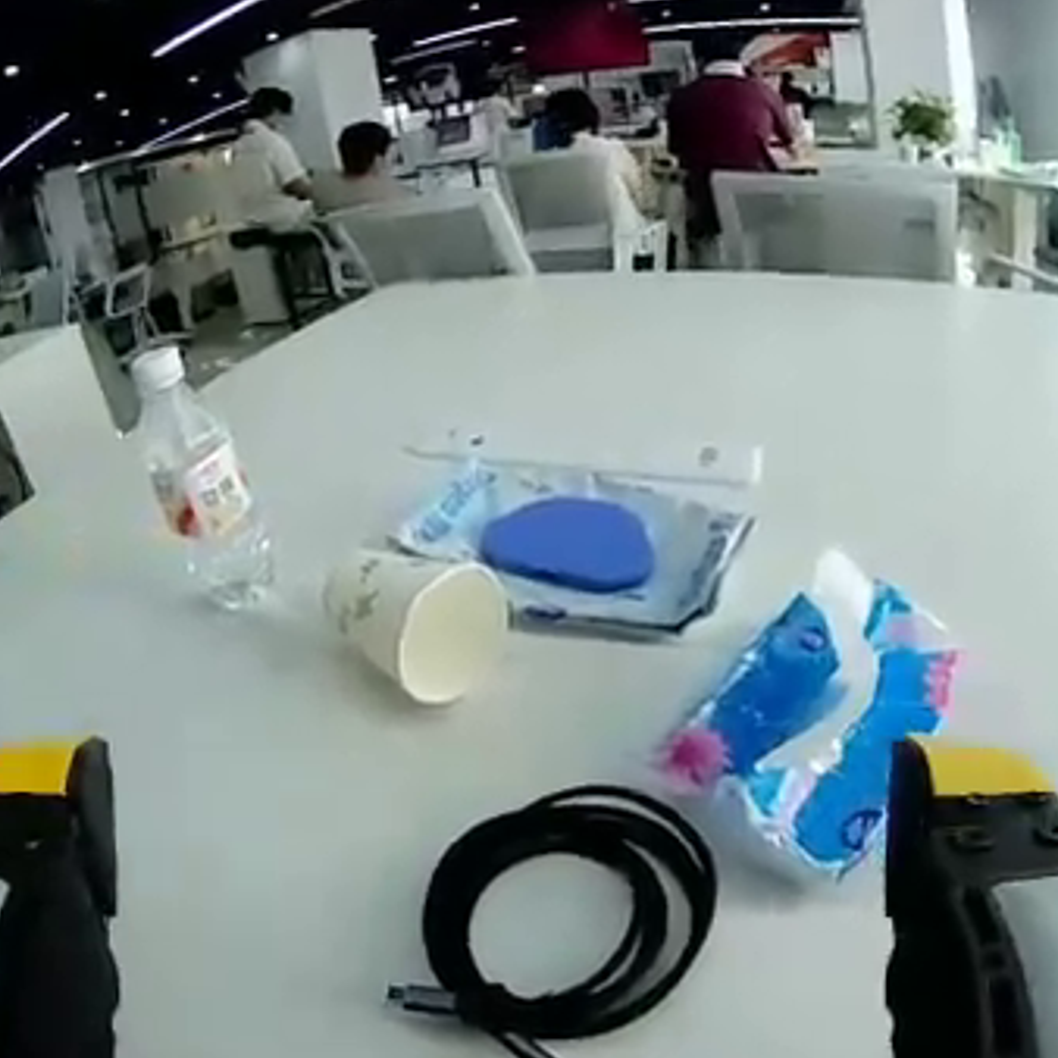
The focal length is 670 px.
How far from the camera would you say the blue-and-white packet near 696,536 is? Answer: 38.7 cm
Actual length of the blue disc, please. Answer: 10.9 cm
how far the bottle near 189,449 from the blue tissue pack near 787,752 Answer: 35.3 cm
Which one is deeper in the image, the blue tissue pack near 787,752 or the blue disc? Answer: The blue disc
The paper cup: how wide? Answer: 9.0 cm
